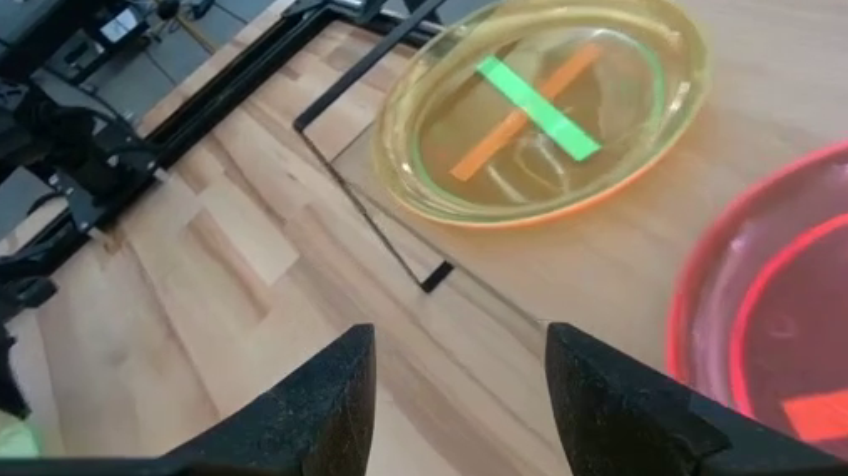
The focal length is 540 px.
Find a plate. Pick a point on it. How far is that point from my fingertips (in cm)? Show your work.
Where the fingertips would meet: pixel (468, 344), depth ≈ 10.9 cm
Plate: pixel (544, 99), depth ≈ 26.2 cm
Forward = object depth − fingertip depth = 26.2 − 10.9 = 15.3 cm
Right of the fingertips ≈ 5.2 cm
Down from the fingertips ≈ -9.3 cm
Straight-line distance = √(forward² + right² + down²) = √(15.3² + 5.2² + (-9.3)²) = 18.6 cm
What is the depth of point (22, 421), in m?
0.529
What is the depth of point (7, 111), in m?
0.549
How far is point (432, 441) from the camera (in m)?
0.348
